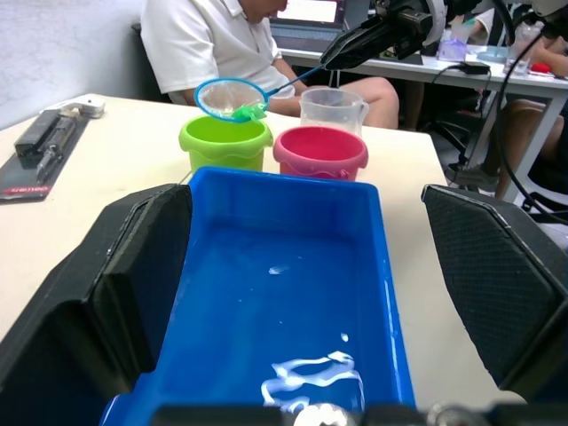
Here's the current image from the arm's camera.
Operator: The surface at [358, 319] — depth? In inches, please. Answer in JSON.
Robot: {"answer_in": 11.0}
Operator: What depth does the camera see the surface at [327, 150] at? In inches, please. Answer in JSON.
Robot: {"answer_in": 16.7}
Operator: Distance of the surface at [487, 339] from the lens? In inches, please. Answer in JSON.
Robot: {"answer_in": 2.8}
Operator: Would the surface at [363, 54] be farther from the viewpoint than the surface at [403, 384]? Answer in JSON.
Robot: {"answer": true}
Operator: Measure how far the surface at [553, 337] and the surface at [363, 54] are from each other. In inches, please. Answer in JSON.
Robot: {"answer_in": 13.7}
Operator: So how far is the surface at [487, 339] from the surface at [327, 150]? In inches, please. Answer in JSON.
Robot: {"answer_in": 14.5}
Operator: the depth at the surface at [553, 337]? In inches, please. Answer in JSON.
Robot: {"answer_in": 2.3}
